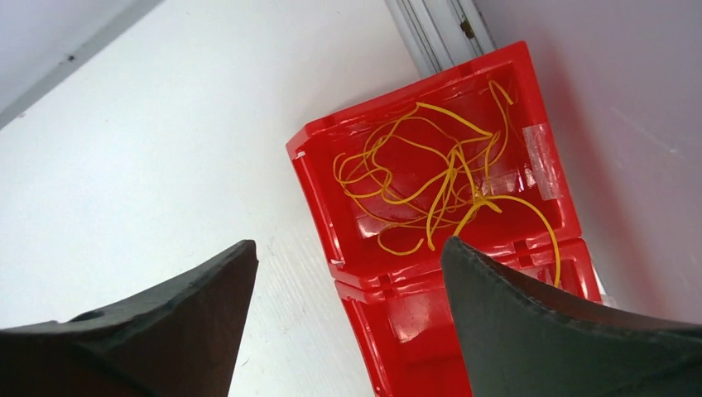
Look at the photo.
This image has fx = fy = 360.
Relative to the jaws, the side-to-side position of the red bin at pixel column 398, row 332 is 1.8 in right.
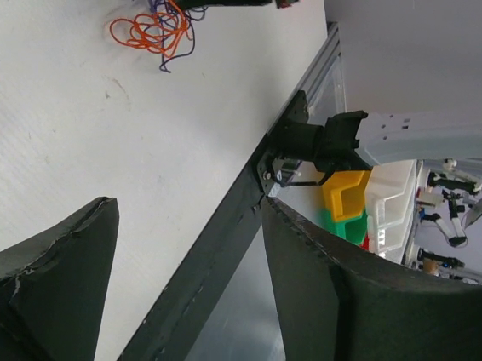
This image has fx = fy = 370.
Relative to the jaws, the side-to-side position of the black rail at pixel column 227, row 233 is 2.0 in right.
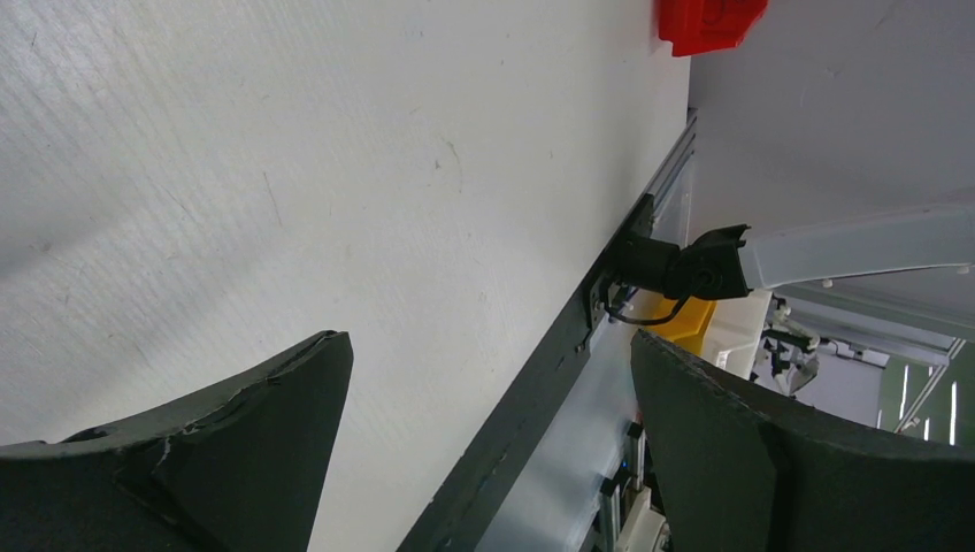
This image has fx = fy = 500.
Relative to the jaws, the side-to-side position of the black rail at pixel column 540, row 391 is 1.9 in right.
